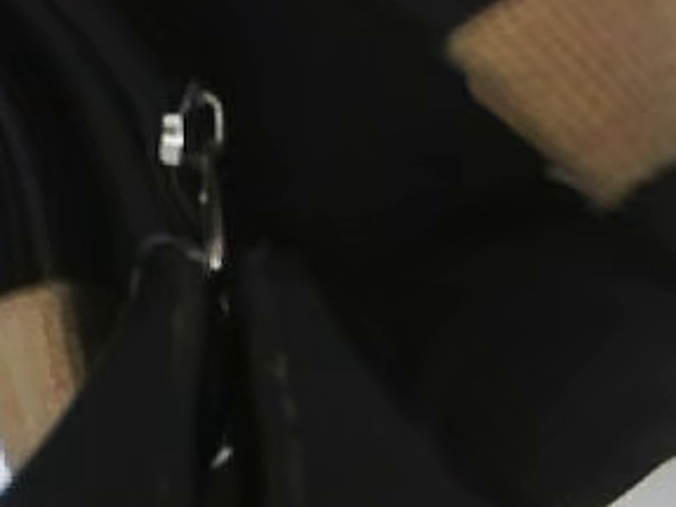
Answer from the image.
the surface at 196,291/the surface at 180,432 closer to camera:
The surface at 180,432
depth reading for the surface at 312,413:
9.0 cm
distance camera to the surface at 328,442:
8.6 cm
distance between the surface at 328,442 and the surface at 180,432:
1.1 cm
distance between the surface at 312,413 and the surface at 196,291:
2.3 cm
